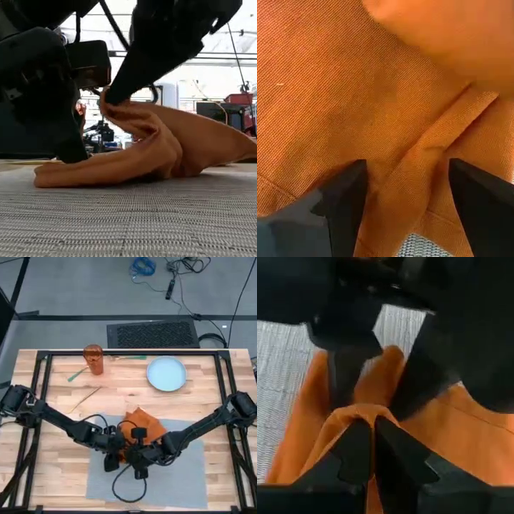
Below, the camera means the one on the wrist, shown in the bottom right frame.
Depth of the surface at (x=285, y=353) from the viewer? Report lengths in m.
0.187
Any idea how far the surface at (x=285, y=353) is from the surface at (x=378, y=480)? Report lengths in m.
0.128
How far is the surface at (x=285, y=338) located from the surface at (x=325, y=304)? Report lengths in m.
0.105
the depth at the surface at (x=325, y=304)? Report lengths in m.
0.097
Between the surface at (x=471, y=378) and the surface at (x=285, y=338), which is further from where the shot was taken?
surface at (x=285, y=338)
